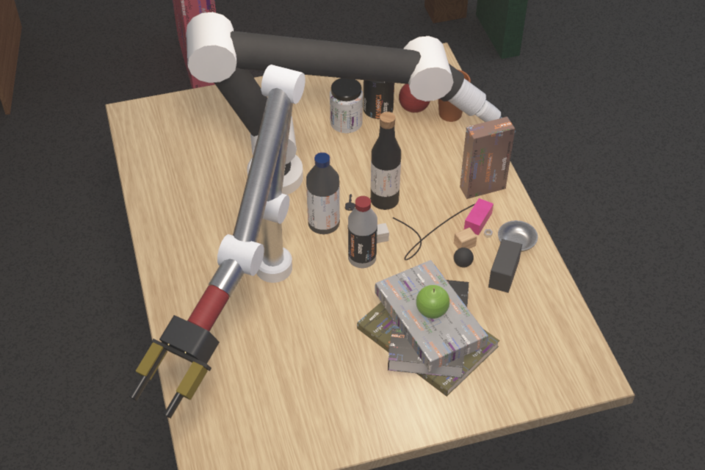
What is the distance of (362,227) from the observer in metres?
2.072

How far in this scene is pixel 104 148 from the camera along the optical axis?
3310 millimetres

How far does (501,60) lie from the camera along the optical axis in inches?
141.13

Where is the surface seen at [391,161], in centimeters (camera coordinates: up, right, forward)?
(14.5, 7.6, 215.9)

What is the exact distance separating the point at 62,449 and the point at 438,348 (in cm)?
114.2

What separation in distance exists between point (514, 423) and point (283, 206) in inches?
22.29

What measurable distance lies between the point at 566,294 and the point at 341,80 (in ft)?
2.208

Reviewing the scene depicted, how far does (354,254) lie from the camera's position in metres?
2.135

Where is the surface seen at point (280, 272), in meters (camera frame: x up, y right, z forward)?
(-0.073, -0.139, 2.113)

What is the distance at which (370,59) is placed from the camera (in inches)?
83.86

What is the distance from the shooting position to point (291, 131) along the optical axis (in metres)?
2.200

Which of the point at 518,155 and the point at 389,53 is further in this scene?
the point at 518,155

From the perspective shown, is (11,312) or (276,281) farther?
(11,312)

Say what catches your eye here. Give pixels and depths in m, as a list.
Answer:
- ball (463,257): 2.133 m
- block (504,266): 2.094 m

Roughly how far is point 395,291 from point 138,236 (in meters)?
0.558

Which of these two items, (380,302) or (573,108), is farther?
(573,108)

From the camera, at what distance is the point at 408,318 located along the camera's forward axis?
1.975 meters

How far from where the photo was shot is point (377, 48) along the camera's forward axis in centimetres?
214.8
